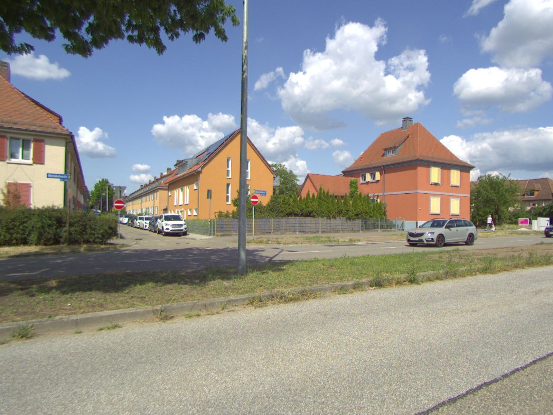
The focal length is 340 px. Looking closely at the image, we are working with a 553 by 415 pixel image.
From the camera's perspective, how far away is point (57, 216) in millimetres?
15143

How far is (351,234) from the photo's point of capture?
24418 mm

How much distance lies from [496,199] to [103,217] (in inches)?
1630

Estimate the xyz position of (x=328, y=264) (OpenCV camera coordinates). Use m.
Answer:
(1.32, 1.38, 8.55)

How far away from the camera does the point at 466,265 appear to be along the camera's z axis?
27.7 feet

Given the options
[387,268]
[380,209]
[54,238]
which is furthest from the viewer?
[380,209]

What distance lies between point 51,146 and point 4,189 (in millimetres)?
3853

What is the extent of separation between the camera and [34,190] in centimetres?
2108

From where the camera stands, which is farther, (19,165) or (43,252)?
(19,165)

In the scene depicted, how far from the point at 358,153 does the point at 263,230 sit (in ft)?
66.2

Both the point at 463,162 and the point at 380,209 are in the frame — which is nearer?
the point at 380,209

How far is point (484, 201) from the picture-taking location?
43.1 meters

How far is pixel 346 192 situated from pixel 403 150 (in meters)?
6.73

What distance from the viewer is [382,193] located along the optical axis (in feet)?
114

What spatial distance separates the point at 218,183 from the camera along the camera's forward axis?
38.5 m

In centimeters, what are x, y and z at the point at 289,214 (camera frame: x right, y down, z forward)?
(100, 49, 2631)

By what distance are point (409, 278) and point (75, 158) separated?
33076 mm

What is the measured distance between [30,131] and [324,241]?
1896 cm

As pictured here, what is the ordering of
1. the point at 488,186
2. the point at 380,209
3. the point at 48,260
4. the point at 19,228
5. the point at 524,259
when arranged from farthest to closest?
the point at 488,186, the point at 380,209, the point at 19,228, the point at 48,260, the point at 524,259

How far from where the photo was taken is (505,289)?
21.4 feet

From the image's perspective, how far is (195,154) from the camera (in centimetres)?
4858

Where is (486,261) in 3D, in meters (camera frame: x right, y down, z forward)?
(5.51, 1.37, 8.90)

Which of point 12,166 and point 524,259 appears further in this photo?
point 12,166
